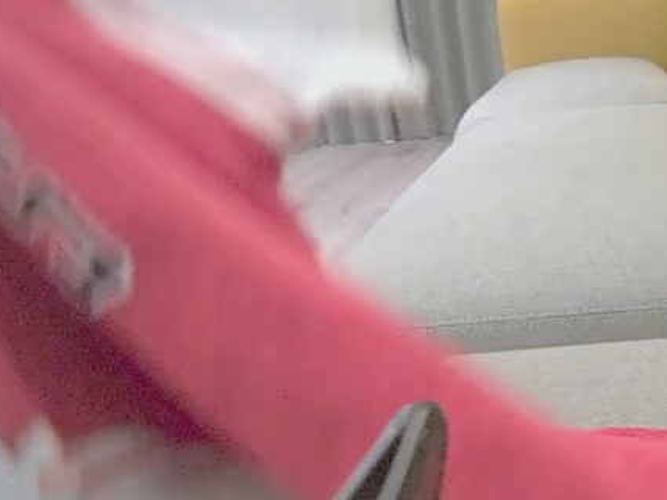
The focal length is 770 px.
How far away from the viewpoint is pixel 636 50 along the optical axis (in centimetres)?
253.8

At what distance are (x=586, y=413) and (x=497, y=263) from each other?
1.122ft

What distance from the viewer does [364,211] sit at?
99.52 inches

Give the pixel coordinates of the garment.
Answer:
(244, 332)

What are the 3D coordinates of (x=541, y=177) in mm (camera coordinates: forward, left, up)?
(915, -240, 91)

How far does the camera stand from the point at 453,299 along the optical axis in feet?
2.15

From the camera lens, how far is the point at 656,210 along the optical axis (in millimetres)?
722

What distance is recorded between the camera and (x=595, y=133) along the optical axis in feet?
3.78

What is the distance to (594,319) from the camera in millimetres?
590

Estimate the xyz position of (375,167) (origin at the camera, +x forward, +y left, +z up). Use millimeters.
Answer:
(3178, -169, 318)

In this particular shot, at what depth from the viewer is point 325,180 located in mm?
3060

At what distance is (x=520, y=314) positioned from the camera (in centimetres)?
61.5
